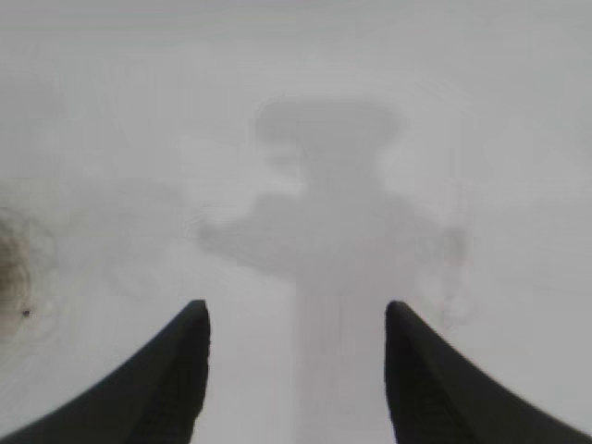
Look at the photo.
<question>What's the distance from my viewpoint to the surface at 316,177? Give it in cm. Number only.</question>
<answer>29.7</answer>
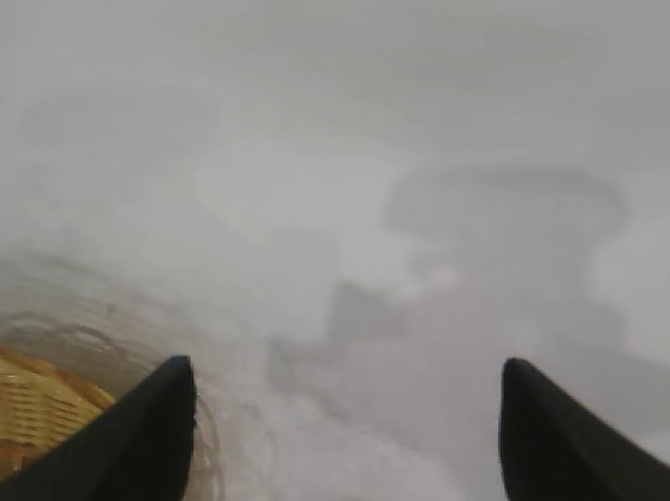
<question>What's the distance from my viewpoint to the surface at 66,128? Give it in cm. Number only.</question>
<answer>29.2</answer>
